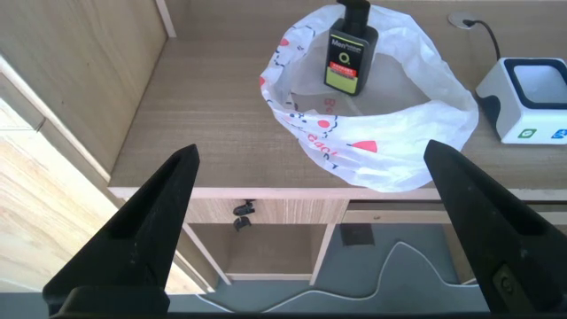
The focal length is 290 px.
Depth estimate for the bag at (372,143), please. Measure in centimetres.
29.1
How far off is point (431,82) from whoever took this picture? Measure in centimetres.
43.9
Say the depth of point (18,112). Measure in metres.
0.262
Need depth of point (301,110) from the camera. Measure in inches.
17.5
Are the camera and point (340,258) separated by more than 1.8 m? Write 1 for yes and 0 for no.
0
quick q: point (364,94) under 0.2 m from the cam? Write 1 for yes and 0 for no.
0
